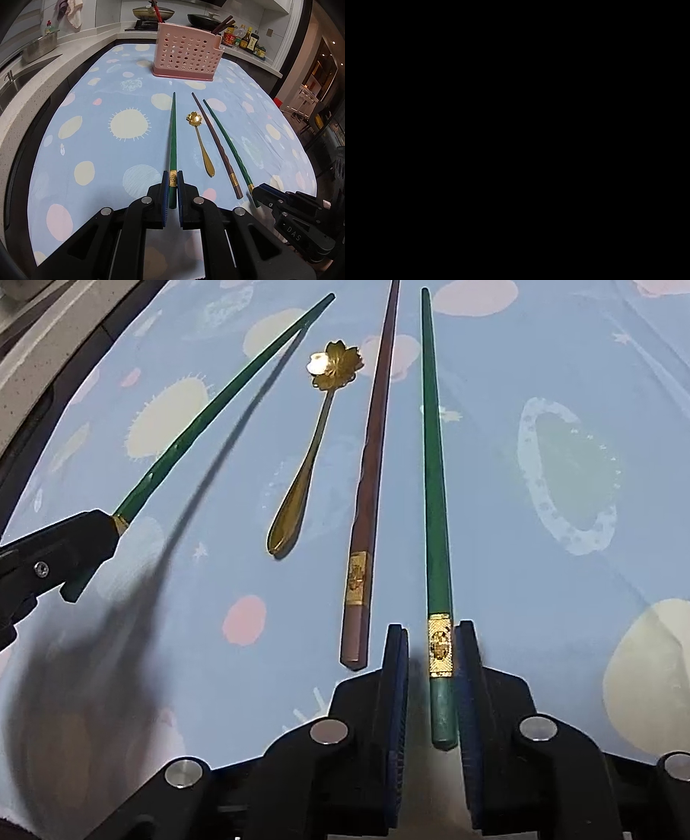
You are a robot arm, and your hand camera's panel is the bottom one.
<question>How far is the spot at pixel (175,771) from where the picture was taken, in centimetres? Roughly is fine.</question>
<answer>7 cm</answer>
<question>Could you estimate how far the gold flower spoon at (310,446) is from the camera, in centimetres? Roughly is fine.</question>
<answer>20 cm</answer>
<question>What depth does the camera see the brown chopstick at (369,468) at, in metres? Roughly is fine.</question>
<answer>0.18 m</answer>
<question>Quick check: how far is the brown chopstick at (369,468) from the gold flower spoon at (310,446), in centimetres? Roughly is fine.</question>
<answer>4 cm</answer>
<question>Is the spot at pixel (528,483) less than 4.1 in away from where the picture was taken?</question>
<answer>no</answer>
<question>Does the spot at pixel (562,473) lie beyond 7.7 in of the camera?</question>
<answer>no</answer>
